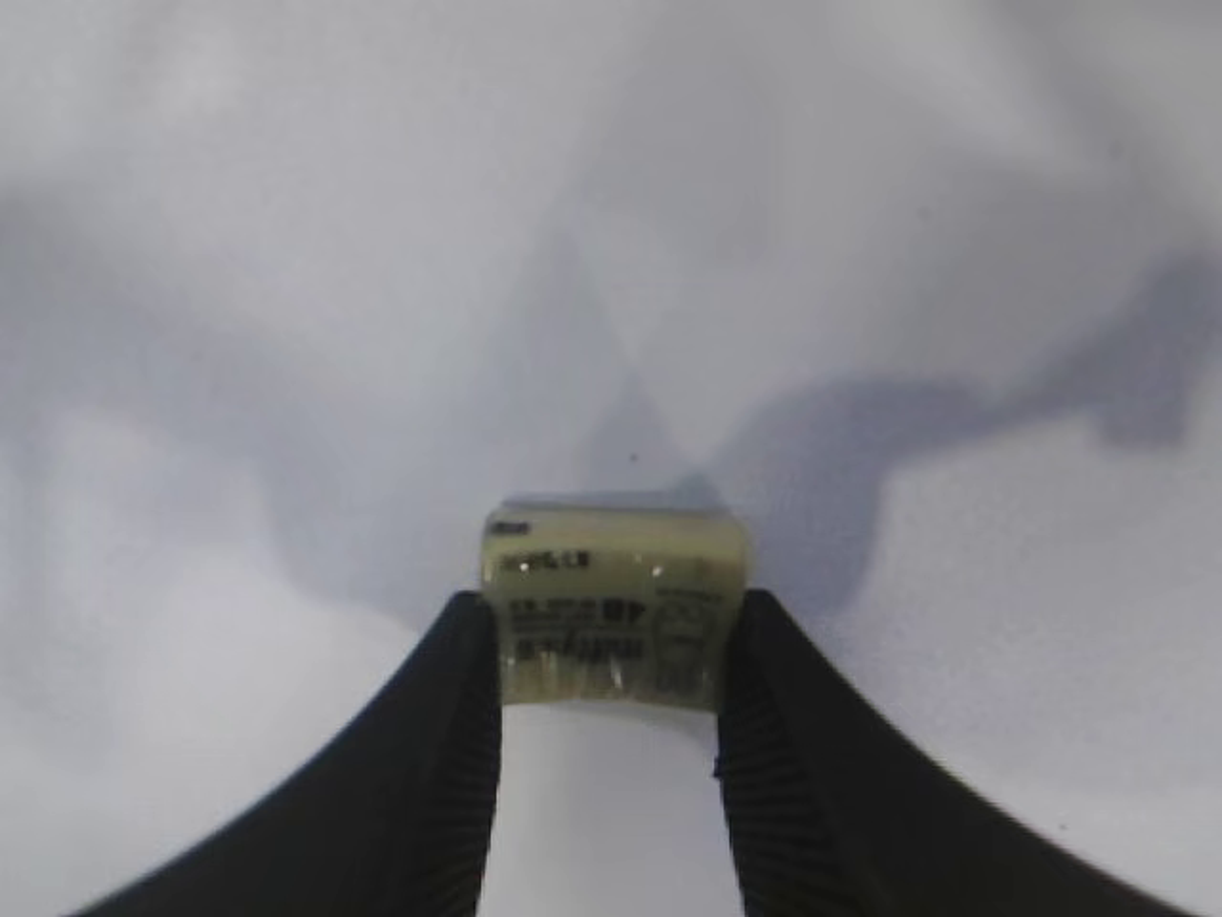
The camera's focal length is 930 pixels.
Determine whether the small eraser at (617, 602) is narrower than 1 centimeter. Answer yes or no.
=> No
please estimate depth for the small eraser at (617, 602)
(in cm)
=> 11.2 centimeters
